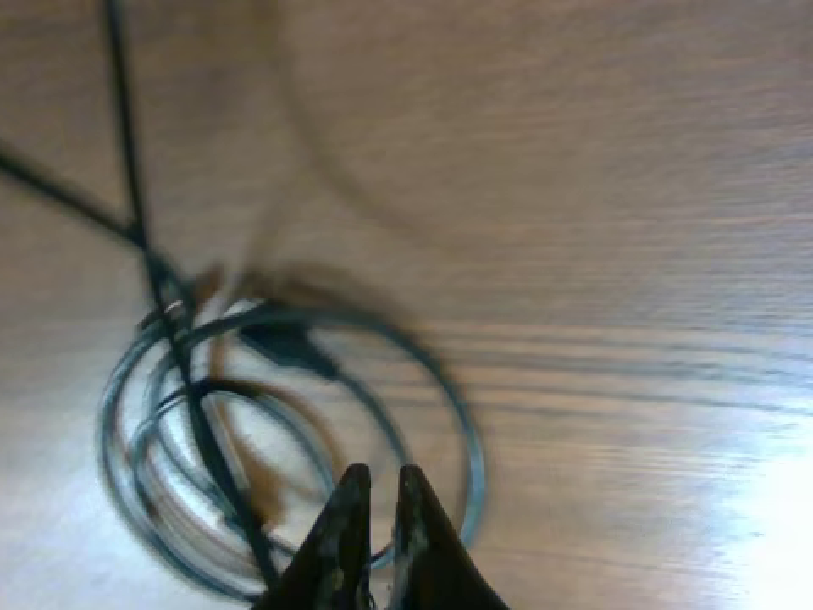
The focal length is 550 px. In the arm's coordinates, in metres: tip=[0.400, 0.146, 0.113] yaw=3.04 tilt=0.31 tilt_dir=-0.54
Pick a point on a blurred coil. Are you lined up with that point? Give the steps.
Blurred coil: pixel (168, 426)
Going straight down, the gripper lands at: (475, 302)
Gap right in the picture ≈ -0.147 m
Gap up in the picture ≈ -0.077 m
Picture right, in the arm's axes = (cos(yaw), sin(yaw)) = (cos(3.04), sin(3.04)) = (-0.995, 0.101)
Picture up, in the arm's axes = (-sin(yaw), cos(yaw)) = (-0.101, -0.995)
Move = gap right × picture right + gap up × picture up = -0.147 × (-0.995, 0.101) + (-0.077) × (-0.101, -0.995) = (0.154, 0.062) m
Goal = tip + move = (0.400, 0.146) + (0.154, 0.062) = (0.554, 0.208) m
Distance to move = √(0.154² + 0.062²) = 0.166 m
Lined up (within 0.02 m)? 0.166 ≥ 0.02, so no
